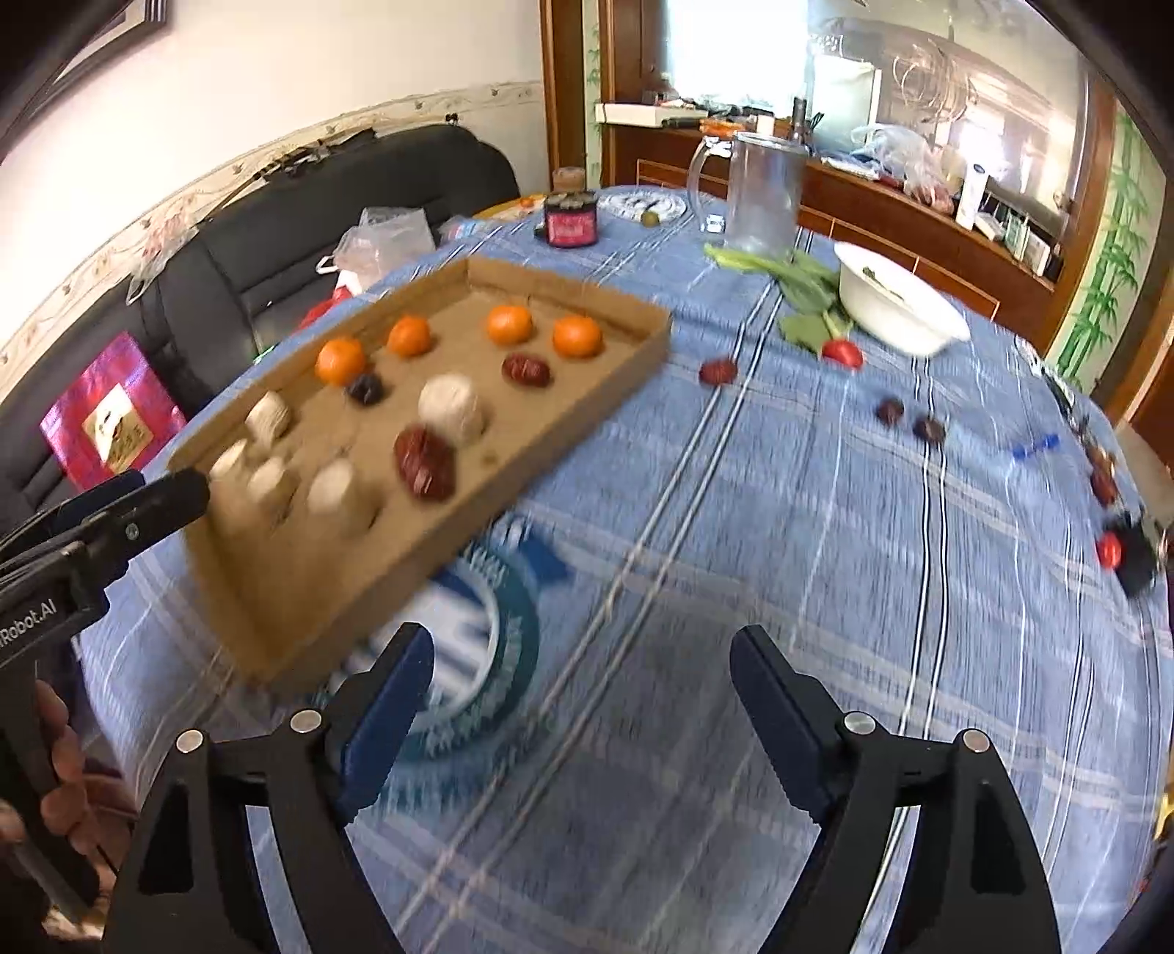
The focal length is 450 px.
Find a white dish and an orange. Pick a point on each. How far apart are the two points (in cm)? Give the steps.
White dish: at (899, 310), depth: about 27.4 cm
Orange: at (577, 336), depth: about 28.0 cm
Difference across the image: about 26.7 cm
Depth difference = 28.0 - 27.4 = 0.6 cm
Total distance = sqrt(difference across the image^2 + depth difference^2) = sqrt(26.7^2 + 0.6^2) = 26.7 cm
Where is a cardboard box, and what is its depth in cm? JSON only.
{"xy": [291, 594], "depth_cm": 19.2}
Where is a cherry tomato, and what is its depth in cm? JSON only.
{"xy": [837, 349], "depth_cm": 27.7}
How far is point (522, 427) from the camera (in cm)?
25.6
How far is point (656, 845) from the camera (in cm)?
12.9
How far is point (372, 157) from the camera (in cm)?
82.2
